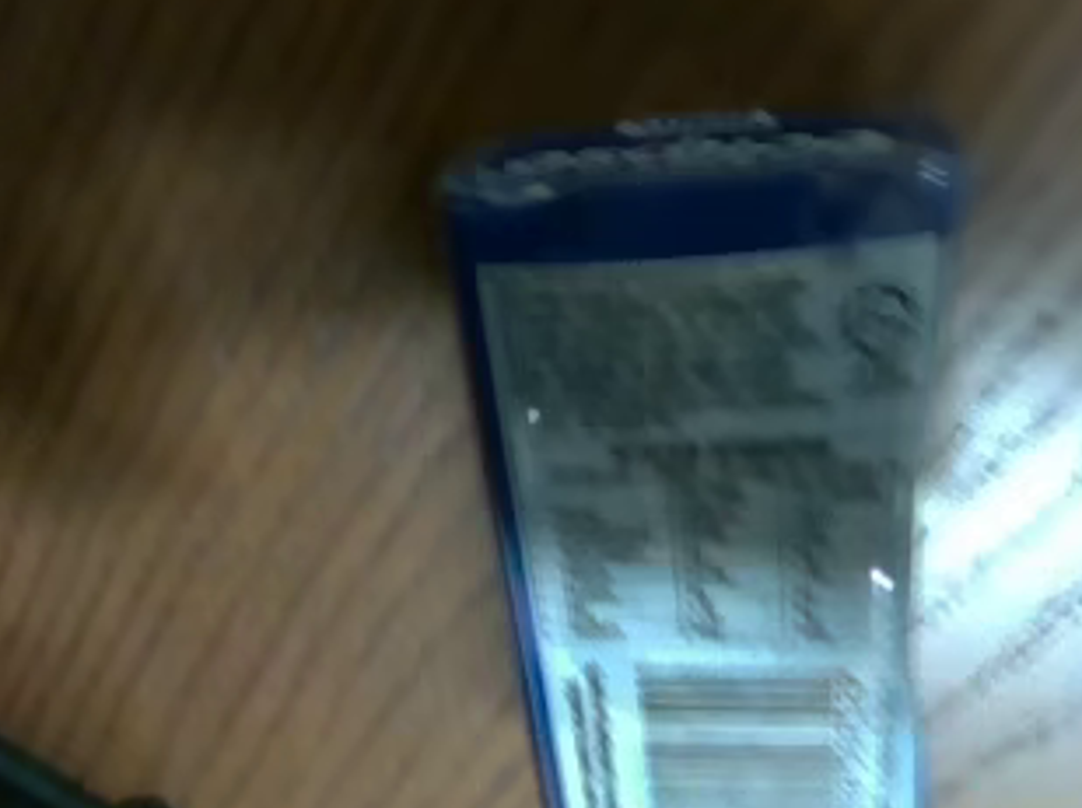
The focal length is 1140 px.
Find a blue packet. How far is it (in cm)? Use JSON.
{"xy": [702, 253], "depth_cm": 8.2}
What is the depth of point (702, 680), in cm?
10.0
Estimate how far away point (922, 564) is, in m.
0.124
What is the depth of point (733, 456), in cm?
8.9
